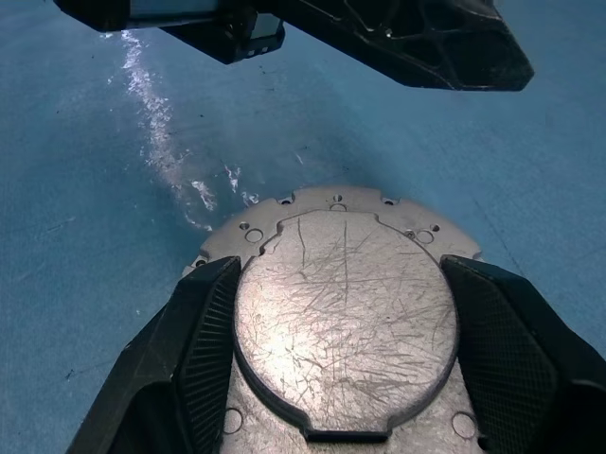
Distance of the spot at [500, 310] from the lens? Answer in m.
Estimated at 0.074 metres.
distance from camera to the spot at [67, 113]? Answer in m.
Roughly 0.199 metres.
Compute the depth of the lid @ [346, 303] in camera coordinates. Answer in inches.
It's about 3.5 inches away.
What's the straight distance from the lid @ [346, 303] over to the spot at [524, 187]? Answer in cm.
Close to 13.3 centimetres.
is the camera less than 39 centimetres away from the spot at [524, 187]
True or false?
true
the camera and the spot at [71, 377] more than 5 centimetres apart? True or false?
true
